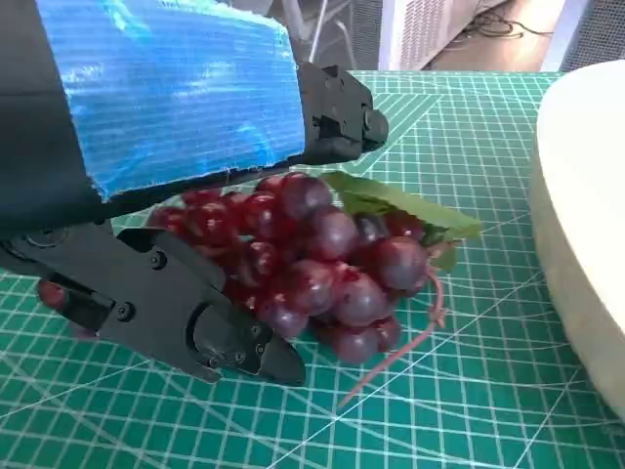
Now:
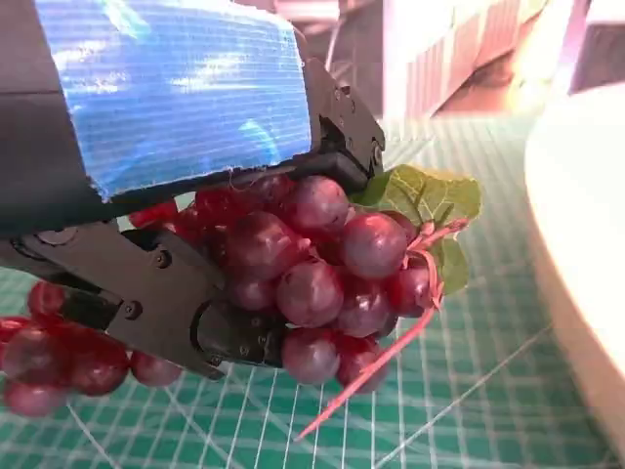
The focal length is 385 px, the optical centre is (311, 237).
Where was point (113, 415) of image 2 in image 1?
hidden
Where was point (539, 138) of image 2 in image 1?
[552, 106]
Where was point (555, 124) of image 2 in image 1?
[566, 93]
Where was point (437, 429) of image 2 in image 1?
[441, 356]
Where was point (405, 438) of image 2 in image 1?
[414, 362]
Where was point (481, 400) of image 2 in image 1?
[478, 334]
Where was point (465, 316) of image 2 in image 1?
[466, 264]
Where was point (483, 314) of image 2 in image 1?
[482, 263]
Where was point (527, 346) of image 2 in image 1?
[518, 292]
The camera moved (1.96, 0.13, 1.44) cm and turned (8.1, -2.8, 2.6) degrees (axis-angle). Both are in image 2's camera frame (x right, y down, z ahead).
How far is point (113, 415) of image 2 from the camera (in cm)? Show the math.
Same point in image 1: hidden, so can't triangulate
Estimated depth: about 14.8 cm
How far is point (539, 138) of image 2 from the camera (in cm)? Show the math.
Same point in image 1: (552, 106)
Lens distortion: small
With the camera's turn undone = (552, 106) rotated by (-8.1, 2.8, -2.6) degrees = (564, 150)
Shift in x = 564 - 539 = 25 px
Pixels from centre = 564 - 311 = 253 px
Depth = (focal length * move right - pixels from centre * move ahead) / shift = (385 * 1.96 - 253 * 1.44) / 25 = (754.6 - 364.32) / 25 = 390.28 / 25 = 15.6 cm
